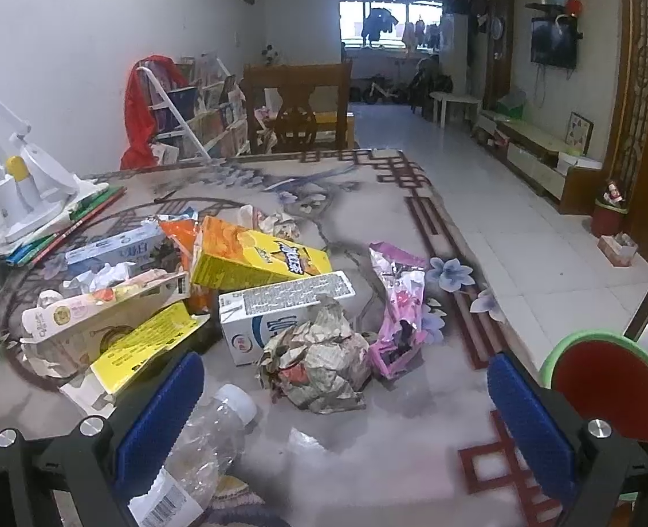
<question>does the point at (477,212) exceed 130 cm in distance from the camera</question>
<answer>yes</answer>
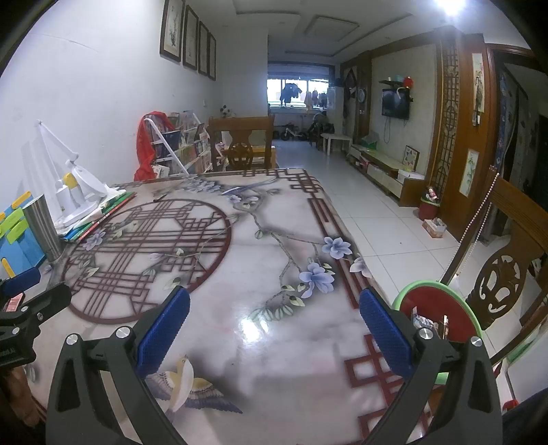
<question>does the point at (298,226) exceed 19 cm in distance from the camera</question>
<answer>yes</answer>
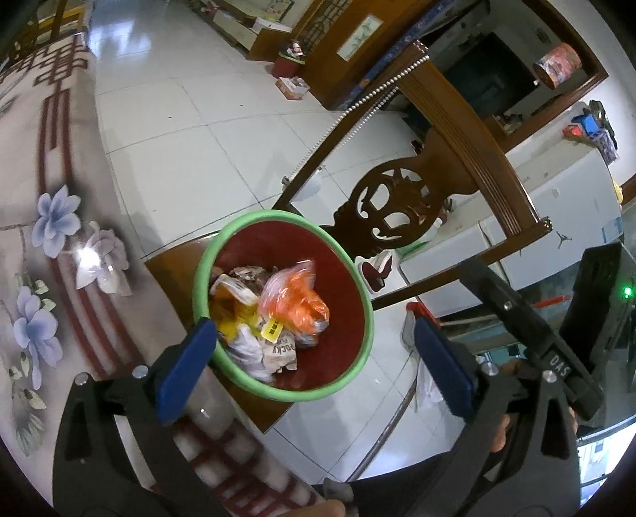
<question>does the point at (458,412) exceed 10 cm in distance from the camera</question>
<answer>no</answer>
